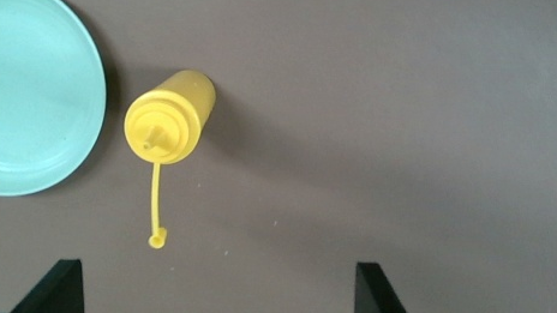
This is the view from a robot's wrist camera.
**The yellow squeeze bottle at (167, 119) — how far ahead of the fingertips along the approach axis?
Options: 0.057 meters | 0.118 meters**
0.118 meters

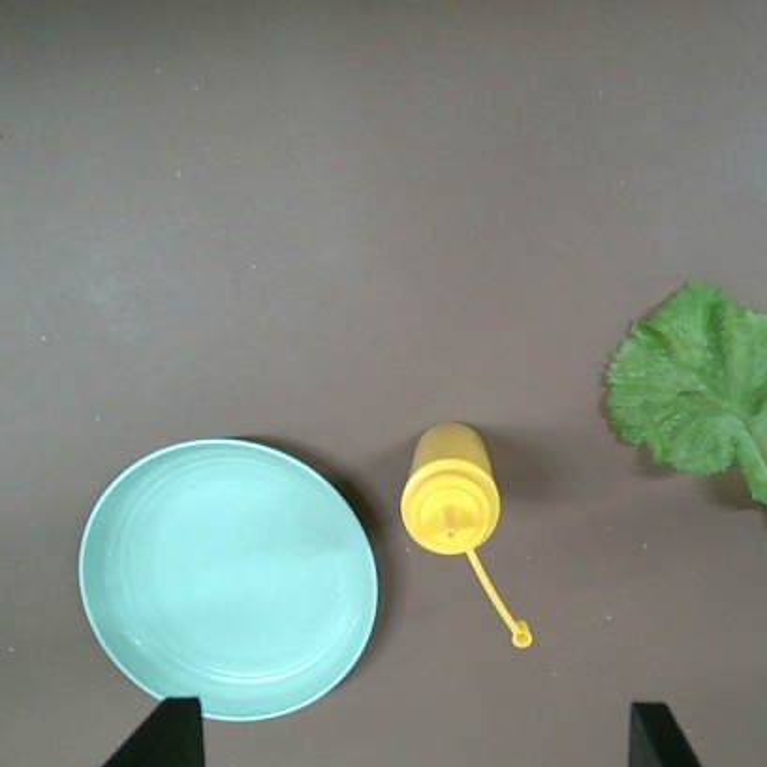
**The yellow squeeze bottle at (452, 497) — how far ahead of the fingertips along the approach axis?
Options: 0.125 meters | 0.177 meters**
0.177 meters

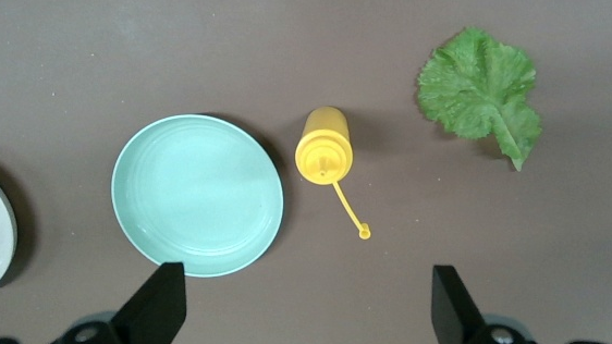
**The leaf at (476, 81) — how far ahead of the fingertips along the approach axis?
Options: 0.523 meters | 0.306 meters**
0.306 meters

